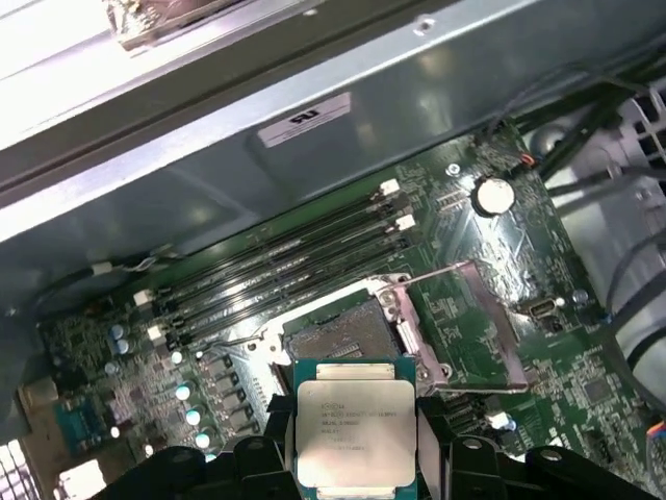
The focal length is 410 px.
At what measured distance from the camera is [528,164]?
0.721 ft

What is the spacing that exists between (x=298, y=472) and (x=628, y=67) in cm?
27.7

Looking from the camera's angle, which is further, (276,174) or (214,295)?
(214,295)

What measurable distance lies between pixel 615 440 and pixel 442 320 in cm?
11.8

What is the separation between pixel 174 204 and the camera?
159 millimetres

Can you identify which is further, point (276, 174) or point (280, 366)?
point (280, 366)

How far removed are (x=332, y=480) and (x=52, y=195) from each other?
0.124 meters

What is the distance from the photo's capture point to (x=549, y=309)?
221 mm

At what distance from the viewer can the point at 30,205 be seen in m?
0.093

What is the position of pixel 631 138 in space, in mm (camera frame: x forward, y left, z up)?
(243, -178, 70)

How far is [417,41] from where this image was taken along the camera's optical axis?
0.091 meters

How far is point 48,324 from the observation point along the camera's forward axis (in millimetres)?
247

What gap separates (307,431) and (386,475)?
1.24 inches

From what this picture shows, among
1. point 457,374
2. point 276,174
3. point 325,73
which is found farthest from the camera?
point 457,374

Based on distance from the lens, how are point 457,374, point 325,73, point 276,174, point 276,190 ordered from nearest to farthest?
1. point 325,73
2. point 276,174
3. point 276,190
4. point 457,374

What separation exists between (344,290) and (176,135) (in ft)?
0.520

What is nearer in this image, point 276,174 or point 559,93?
point 276,174

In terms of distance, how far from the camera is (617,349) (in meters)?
0.226

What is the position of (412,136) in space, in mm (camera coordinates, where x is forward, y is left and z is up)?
(209, -40, 60)

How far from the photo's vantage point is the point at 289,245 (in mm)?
240

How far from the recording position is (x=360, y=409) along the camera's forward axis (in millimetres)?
144

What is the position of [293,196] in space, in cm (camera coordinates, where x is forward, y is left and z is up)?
(22.0, 2.1, 3.1)

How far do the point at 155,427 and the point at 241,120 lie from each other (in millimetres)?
215
